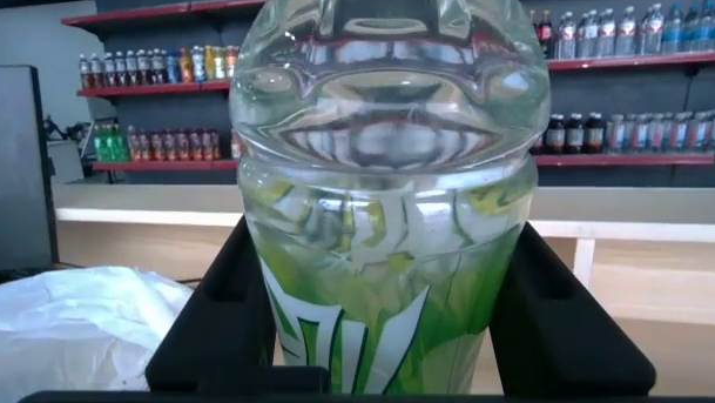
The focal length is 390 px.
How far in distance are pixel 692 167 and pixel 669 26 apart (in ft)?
1.904

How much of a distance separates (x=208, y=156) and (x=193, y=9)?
69.7cm

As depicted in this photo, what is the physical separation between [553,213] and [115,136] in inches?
86.95

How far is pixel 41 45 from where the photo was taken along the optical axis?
327.0cm

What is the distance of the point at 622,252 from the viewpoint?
514 mm

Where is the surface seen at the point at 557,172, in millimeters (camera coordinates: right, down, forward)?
(897, -132, 1748)

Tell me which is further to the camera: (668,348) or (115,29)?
(115,29)

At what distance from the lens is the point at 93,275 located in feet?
1.397

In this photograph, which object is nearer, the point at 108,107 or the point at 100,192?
the point at 100,192

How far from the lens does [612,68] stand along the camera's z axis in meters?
1.707

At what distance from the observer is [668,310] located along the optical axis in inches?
20.75

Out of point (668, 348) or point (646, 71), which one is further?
point (646, 71)

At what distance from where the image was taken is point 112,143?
2.010 meters

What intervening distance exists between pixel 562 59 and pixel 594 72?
0.205 metres

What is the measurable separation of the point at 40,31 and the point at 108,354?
4038 millimetres

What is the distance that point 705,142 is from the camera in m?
1.606

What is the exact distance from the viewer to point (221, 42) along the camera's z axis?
1.892 meters

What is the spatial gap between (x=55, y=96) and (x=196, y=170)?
2501 mm

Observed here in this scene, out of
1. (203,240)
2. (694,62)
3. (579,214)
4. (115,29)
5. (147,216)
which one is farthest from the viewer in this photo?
(115,29)

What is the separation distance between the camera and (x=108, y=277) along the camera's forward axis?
430mm

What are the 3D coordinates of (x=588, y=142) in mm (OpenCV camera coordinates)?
(1019, -259, 1714)

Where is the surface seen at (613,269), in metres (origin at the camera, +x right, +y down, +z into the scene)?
(0.345, 0.092, 0.524)

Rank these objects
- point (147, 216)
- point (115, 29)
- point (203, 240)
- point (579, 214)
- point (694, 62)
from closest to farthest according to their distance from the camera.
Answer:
1. point (579, 214)
2. point (147, 216)
3. point (203, 240)
4. point (694, 62)
5. point (115, 29)
